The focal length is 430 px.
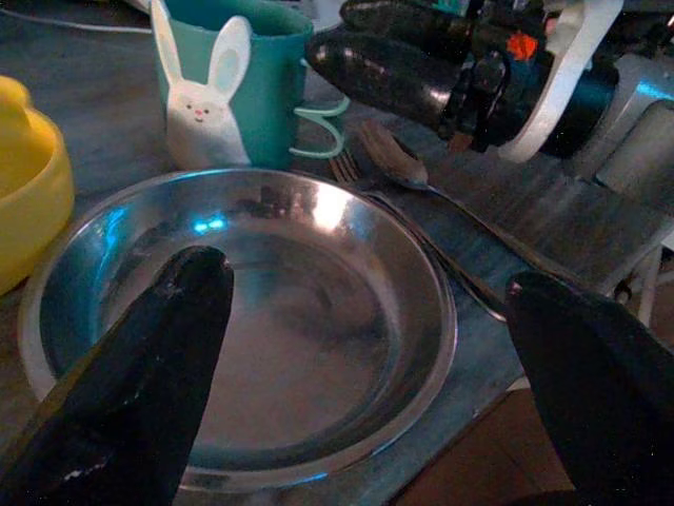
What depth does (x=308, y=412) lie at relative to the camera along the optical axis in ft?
0.56

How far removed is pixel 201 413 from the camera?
82 millimetres

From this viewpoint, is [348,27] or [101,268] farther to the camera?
[348,27]

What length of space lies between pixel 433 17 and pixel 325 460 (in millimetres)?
212

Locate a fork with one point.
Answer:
(348,168)

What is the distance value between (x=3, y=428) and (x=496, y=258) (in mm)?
241

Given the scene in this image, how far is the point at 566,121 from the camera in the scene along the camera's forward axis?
0.573 feet

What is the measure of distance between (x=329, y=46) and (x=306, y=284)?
11.0 cm

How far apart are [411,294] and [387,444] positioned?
3.19 inches

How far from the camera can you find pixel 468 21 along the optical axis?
21.8cm

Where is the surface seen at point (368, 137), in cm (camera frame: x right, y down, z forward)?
(2.0, -8.3, 31.3)

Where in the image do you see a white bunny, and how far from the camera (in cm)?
(204, 99), 21.8 cm

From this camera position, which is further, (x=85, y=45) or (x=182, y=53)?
(x=85, y=45)

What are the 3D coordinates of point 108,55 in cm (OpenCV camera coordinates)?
(-19.4, -16.3, 35.6)

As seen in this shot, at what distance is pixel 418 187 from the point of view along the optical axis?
0.929 feet

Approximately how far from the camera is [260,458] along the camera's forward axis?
5.93 inches

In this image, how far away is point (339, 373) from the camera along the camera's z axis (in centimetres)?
18.5

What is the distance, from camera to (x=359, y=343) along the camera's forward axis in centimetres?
19.7

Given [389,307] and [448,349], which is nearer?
[448,349]
